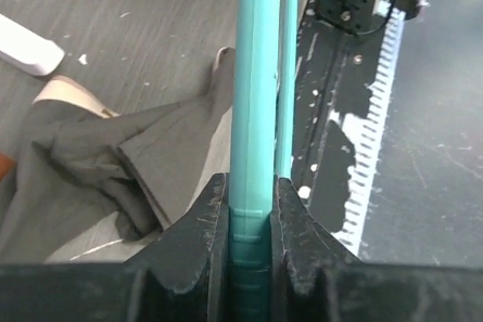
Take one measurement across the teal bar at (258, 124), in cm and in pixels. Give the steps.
Physical span ~ 1.0 cm
Edges: (233, 123), (275, 125)
Span in pixels = sqrt((275 - 233)**2 + (125 - 123)**2) = 42 px
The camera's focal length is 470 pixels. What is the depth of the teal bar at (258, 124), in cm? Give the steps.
Depth = focal length * physical span / span in pixels = 470 * 1.0 / 42 = 11.2 cm
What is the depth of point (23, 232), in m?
0.35
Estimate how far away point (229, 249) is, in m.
0.11
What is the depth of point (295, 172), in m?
0.49
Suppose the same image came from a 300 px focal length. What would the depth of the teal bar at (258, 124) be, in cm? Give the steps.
Depth = focal length * physical span / span in pixels = 300 * 1.0 / 42 = 7.1 cm
